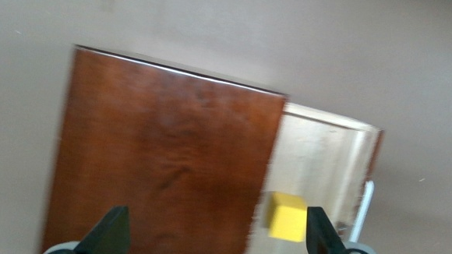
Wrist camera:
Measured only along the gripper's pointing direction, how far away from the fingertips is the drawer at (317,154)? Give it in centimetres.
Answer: 30.4 centimetres.
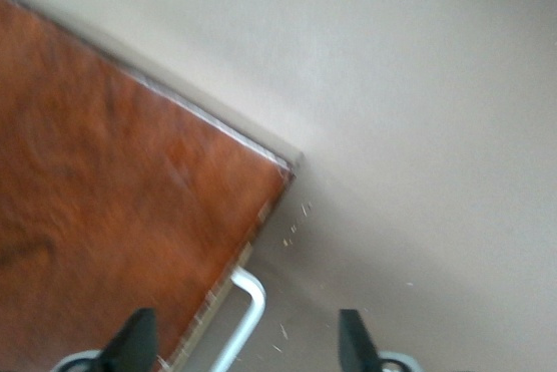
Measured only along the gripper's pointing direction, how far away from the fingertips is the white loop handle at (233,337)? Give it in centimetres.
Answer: 27.4 centimetres.
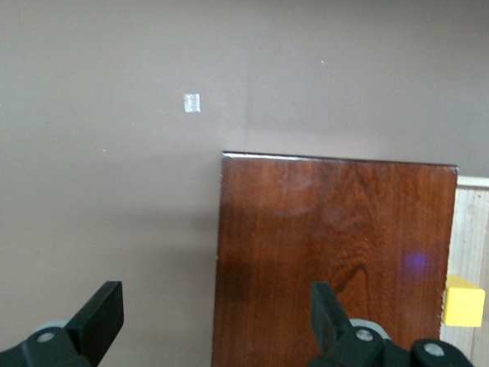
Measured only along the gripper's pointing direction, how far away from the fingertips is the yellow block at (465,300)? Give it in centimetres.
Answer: 22.8 centimetres.
